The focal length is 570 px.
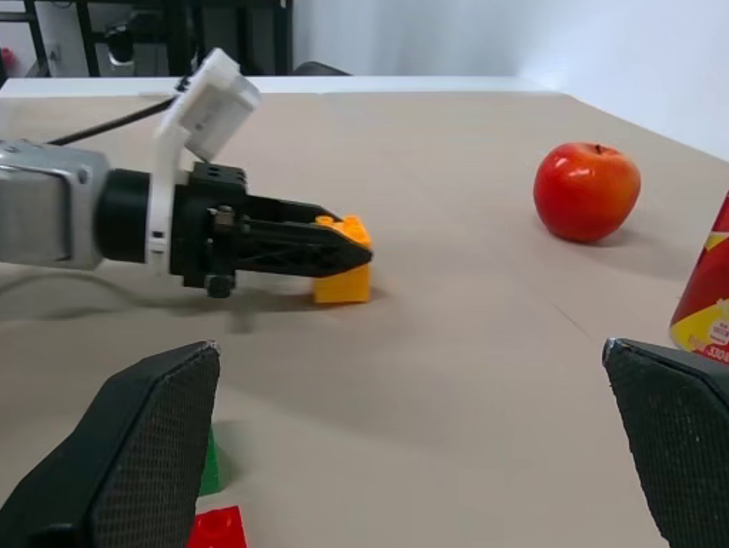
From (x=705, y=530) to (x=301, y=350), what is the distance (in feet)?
0.764

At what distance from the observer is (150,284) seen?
1.107 feet

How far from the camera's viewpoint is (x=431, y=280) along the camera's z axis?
36.4cm

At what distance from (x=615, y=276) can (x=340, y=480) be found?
25.9 centimetres

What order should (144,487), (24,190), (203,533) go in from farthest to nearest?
(24,190) → (203,533) → (144,487)

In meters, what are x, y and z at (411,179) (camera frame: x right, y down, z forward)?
(0.043, -0.086, 0.518)

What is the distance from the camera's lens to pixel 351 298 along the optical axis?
1.090ft

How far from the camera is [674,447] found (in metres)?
0.080

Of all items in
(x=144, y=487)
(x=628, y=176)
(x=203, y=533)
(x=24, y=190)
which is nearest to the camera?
(x=144, y=487)

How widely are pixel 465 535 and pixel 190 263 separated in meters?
0.185

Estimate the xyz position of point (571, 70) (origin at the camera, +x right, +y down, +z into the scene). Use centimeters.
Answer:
(31.3, -30.7, 86.4)

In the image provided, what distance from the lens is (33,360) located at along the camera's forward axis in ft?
0.886

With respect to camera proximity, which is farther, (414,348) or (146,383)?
(414,348)

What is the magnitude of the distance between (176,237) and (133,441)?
9.12 inches

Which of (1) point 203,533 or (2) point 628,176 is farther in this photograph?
(2) point 628,176

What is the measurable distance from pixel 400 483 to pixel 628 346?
0.485ft

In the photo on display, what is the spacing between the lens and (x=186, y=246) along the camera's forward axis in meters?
0.286

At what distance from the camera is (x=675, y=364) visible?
0.082 metres

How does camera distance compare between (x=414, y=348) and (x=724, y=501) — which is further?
(x=414, y=348)

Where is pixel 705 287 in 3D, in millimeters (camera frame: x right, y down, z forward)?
(185, 7, 305)

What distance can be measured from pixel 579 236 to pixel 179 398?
0.394 metres

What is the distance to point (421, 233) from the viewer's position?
0.424 m

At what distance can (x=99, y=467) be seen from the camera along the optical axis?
6.1 centimetres
